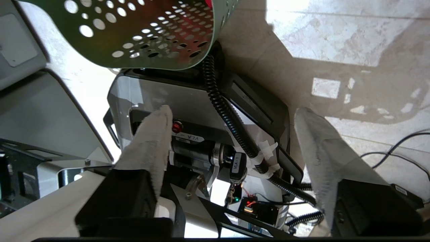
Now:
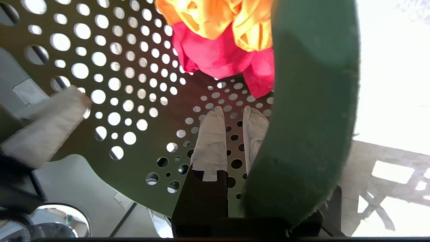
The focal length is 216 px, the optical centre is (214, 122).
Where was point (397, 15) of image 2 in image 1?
out of view
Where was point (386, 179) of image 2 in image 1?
[322, 96]
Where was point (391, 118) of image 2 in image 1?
[318, 28]
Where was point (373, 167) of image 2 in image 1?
[311, 86]
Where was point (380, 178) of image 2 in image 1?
[318, 97]
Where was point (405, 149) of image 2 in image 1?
[332, 61]
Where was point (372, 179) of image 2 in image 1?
[312, 100]
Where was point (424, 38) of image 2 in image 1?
out of view
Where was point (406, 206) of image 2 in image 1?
[339, 124]
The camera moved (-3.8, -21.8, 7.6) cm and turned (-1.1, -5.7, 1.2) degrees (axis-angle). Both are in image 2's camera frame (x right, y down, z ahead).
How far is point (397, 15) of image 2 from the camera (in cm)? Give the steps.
Same point in image 1: out of view, so can't triangulate
Depth ≈ 26.9 cm
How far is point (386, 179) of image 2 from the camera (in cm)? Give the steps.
Same point in image 1: (322, 96)
Lens distortion: small
With the camera's turn undone = (322, 96) rotated by (1.1, 5.7, -1.2) degrees = (350, 88)
Shift in y = 88 - 179 = -91 px
Pixels from centre = 88 - 122 = -34 px
Depth = (focal length × move down - pixels from centre × move ahead) / shift = (216 × (-21.8) - (-34) × 7.6) / (-91) = (-4708.8 - (-258.4)) / (-91) = -4450.4 / (-91) = 48.9 cm
